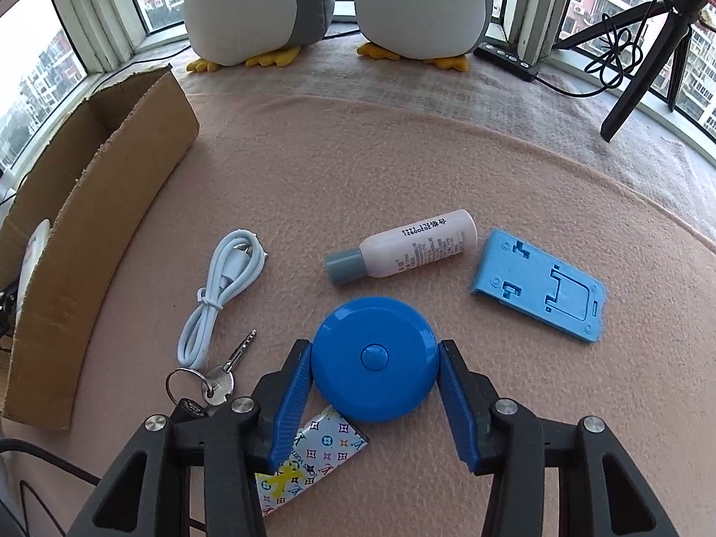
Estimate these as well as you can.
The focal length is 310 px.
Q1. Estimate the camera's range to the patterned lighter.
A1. 10.4cm or so.

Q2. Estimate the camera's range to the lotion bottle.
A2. 13.4cm or so.

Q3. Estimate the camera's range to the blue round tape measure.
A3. 10.7cm or so.

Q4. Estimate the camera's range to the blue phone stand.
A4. 13.7cm or so.

